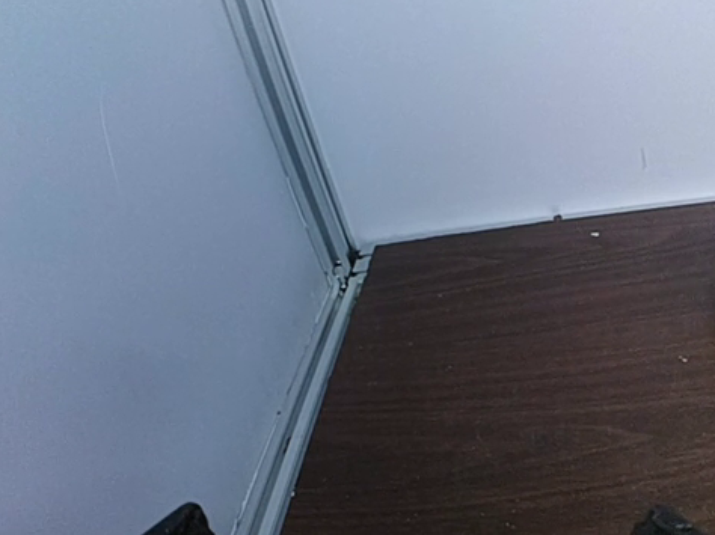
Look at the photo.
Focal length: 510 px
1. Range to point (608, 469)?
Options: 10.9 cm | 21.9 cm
21.9 cm
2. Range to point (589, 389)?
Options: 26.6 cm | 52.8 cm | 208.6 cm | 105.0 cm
26.6 cm
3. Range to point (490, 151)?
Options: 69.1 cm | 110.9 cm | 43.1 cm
43.1 cm
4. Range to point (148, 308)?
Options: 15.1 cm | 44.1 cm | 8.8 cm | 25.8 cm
25.8 cm
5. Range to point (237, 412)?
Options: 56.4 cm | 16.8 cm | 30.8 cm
30.8 cm
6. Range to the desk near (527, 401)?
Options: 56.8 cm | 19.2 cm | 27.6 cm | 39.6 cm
27.6 cm
